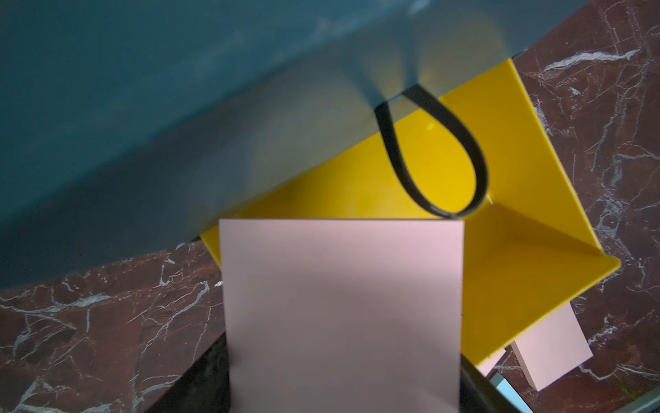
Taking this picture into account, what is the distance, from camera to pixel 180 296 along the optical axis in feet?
0.80

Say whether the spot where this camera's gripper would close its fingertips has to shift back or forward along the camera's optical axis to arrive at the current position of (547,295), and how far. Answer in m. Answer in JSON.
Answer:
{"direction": "forward", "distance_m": 0.034}

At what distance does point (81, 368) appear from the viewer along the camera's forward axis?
23.5cm

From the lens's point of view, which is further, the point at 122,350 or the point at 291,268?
the point at 122,350

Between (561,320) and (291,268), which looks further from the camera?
(561,320)

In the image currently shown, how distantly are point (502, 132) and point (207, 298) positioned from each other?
11.54 inches

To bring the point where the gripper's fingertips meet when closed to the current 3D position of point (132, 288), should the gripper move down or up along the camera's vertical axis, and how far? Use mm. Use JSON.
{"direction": "down", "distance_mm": 30}

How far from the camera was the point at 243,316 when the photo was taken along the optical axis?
74 millimetres

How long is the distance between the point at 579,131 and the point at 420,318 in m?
0.37

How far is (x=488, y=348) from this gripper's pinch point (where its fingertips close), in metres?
0.09

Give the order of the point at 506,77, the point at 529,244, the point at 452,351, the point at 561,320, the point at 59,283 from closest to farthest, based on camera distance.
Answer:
the point at 452,351 < the point at 506,77 < the point at 529,244 < the point at 59,283 < the point at 561,320

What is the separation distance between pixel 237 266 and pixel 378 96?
6.3 cm

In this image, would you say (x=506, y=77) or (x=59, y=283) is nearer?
(x=506, y=77)

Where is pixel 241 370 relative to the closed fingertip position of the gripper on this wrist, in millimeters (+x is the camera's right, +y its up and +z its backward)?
(-28, 1, 21)

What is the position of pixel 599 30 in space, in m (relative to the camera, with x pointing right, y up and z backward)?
(0.334, 0.203, -0.284)

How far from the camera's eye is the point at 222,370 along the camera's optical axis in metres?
0.08

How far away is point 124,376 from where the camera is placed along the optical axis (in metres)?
0.24

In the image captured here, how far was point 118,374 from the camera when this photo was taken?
237 millimetres

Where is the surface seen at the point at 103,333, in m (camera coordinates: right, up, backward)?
(-0.232, -0.123, -0.237)

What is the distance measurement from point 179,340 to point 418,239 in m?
0.28

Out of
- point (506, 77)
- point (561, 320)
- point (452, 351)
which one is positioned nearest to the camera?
point (452, 351)

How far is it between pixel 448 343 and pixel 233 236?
0.07 metres

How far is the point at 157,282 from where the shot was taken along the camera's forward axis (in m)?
0.24

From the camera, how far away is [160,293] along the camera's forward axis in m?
0.24

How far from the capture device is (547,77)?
0.28 m

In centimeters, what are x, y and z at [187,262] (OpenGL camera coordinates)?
(-15.0, -5.6, -24.5)

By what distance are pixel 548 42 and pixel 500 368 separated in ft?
1.20
